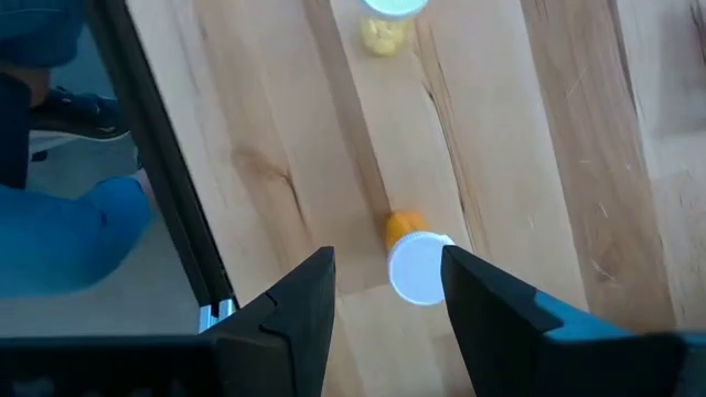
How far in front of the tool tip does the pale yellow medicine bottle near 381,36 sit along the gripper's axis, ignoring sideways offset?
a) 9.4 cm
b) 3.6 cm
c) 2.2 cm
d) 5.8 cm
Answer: a
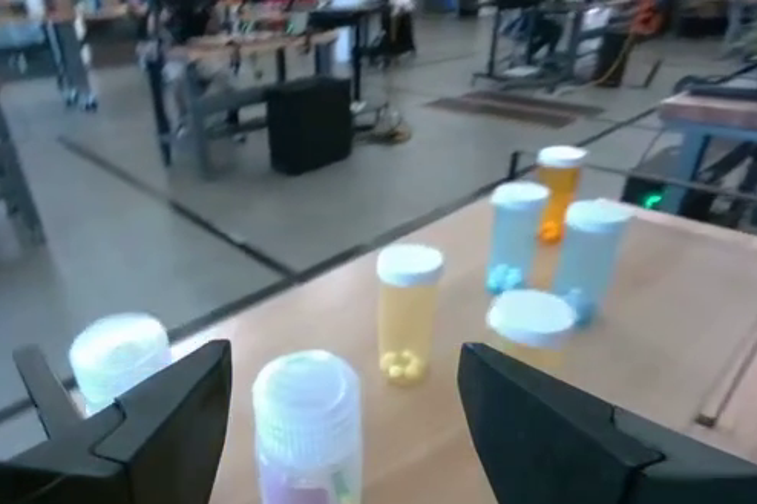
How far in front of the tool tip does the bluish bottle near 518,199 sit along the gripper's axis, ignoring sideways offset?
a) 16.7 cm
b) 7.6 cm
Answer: a
